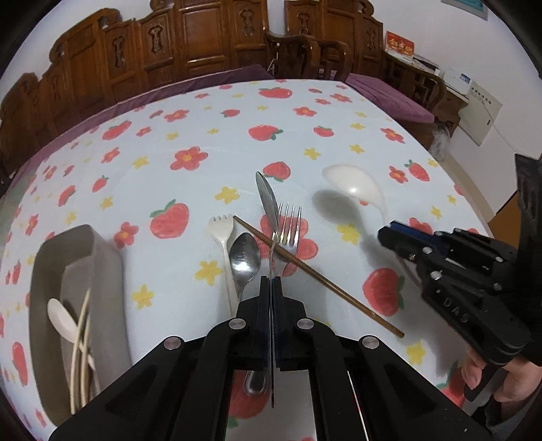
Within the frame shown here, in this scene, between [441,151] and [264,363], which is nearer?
[264,363]

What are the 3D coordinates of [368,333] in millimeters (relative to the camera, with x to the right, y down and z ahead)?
(88, 92, 156)

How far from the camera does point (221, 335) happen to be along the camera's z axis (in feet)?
0.234

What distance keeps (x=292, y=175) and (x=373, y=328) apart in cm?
19.6

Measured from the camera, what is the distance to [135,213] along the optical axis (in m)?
0.217

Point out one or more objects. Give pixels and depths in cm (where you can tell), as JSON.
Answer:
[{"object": "brown chopstick", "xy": [318, 276], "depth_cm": 18.4}, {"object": "large metal spoon", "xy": [267, 200]}, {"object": "metal fork", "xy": [288, 246], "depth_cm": 19.9}, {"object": "white plastic fork", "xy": [222, 233], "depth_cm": 20.0}, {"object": "worktop", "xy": [338, 135], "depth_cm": 31.3}, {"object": "grey utensil tray", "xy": [101, 257], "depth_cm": 14.1}]

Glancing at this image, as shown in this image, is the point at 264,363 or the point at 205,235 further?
the point at 205,235

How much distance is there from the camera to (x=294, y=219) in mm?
218

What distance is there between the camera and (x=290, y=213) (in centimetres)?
22.2

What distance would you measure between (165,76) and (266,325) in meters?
1.208

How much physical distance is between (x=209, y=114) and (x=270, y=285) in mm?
357

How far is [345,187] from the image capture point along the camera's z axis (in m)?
0.165

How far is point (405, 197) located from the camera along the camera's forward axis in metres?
0.245

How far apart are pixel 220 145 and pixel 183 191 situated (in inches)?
3.89

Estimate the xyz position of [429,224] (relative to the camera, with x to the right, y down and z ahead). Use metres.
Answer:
(0.215, -0.008, 0.223)

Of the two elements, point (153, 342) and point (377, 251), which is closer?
point (153, 342)

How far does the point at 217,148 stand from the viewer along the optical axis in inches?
11.05

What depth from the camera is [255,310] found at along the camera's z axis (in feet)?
0.308
